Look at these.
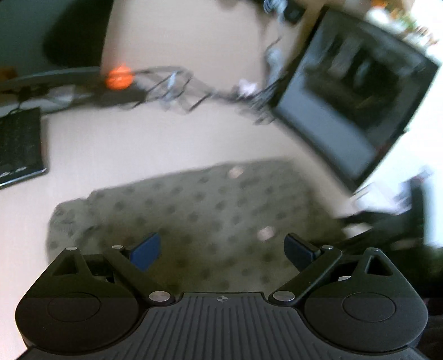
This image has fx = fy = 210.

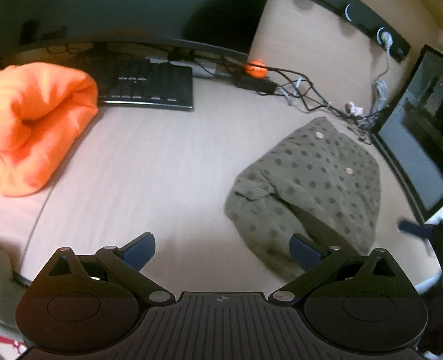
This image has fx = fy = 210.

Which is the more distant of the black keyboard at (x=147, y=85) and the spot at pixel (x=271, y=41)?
the spot at pixel (x=271, y=41)
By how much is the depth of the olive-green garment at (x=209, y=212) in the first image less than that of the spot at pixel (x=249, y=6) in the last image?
6.7 centimetres
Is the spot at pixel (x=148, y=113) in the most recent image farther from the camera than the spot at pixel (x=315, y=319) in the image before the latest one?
yep
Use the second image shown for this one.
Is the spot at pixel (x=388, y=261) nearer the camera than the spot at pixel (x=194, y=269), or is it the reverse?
the spot at pixel (x=388, y=261)
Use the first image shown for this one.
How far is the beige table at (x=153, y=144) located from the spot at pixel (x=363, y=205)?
49.4 centimetres
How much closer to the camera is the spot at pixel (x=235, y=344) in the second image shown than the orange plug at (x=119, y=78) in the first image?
29.4 centimetres
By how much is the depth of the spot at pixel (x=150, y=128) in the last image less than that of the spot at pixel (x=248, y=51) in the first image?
20.3 centimetres
